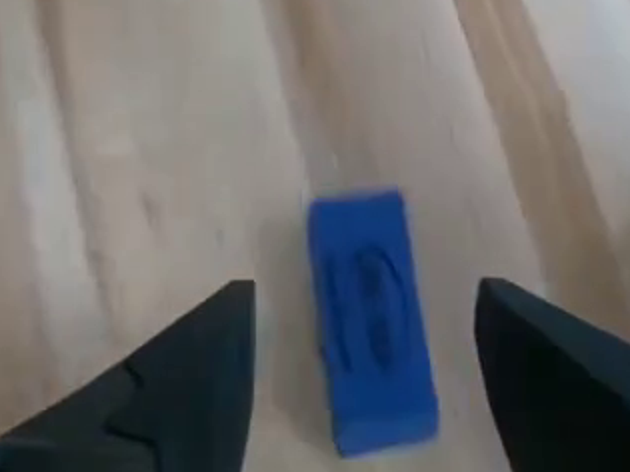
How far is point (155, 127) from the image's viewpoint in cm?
13.2

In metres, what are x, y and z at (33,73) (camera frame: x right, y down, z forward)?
(-0.058, -0.033, 0.130)

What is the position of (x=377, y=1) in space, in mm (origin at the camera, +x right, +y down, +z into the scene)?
(14, -53, 142)

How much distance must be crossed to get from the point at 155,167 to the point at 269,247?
28 mm

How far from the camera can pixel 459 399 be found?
0.135 metres

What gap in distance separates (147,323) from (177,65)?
53 millimetres

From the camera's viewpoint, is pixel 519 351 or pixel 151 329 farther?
pixel 151 329

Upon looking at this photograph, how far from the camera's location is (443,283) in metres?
0.137

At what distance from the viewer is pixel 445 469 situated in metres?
0.133

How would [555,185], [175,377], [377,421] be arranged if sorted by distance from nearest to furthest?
[175,377], [377,421], [555,185]

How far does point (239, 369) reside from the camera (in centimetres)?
8.9

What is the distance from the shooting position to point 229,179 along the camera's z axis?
0.133 metres

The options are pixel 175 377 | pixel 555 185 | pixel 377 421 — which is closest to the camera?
pixel 175 377

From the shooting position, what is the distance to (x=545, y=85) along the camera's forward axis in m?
0.146

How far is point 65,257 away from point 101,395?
0.219 feet

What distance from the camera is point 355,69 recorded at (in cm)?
14.0

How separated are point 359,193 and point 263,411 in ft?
0.157

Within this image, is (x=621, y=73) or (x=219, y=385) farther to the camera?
(x=621, y=73)

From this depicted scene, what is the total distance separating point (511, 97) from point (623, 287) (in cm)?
4.9

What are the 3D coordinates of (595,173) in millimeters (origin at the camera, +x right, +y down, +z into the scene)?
(63, -14, 145)

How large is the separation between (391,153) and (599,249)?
5.1cm

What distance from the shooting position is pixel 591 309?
14.1cm

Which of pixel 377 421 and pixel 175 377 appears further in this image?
pixel 377 421
